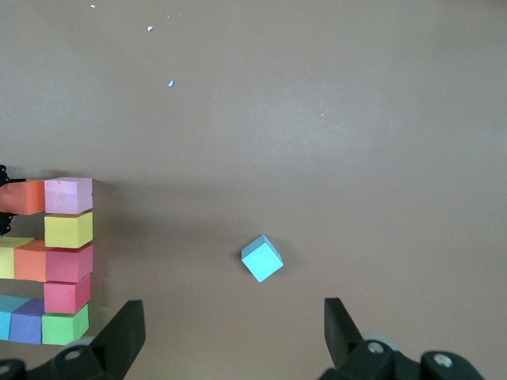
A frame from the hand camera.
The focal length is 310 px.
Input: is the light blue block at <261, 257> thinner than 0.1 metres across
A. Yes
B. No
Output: A
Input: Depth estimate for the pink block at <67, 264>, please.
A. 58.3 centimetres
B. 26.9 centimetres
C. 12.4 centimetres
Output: A
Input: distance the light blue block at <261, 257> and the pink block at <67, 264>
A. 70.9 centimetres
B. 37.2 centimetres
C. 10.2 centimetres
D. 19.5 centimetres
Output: B
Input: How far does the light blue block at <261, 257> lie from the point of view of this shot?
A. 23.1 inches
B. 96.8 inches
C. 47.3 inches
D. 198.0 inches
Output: A
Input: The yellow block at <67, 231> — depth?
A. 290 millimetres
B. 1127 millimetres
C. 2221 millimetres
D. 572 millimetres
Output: D
